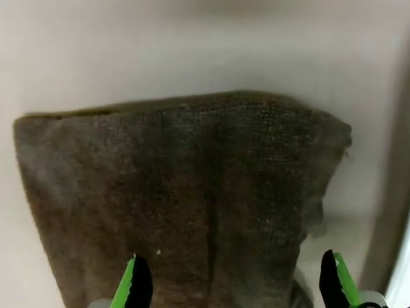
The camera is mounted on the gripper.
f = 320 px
[request] depth from camera for the cloth @ (x=188, y=205)
1. 446 millimeters 2. 303 millimeters 3. 140 millimeters 4. 206 millimeters
[reply] 3
[request] Can you measure the cloth @ (x=188, y=205) to the spot at pixel (x=64, y=135)?
1. 120 millimeters 2. 67 millimeters
[reply] 2
[request] Checking: how far is the spot at pixel (x=357, y=307) from my camera right now?
1. 20 millimeters 2. 41 millimeters 3. 172 millimeters 4. 84 millimeters
[reply] 4
[request] Which is farther from the spot the photo was taken from, the spot at pixel (x=333, y=257) or the spot at pixel (x=179, y=247)?
1. the spot at pixel (x=179, y=247) 2. the spot at pixel (x=333, y=257)
[reply] 1
[request] What's the range from the camera to the spot at pixel (x=34, y=86)?
1. 64 millimeters 2. 677 millimeters 3. 141 millimeters 4. 309 millimeters
[reply] 3
[request] what is distance of the spot at pixel (x=27, y=109) to the camera
1. 64 millimeters 2. 145 millimeters 3. 96 millimeters 4. 42 millimeters
[reply] 2
[request] How far is the spot at pixel (x=274, y=49) located from the spot at pixel (x=357, y=307)?
1. 194 millimeters 2. 105 millimeters 3. 360 millimeters 4. 668 millimeters
[reply] 2
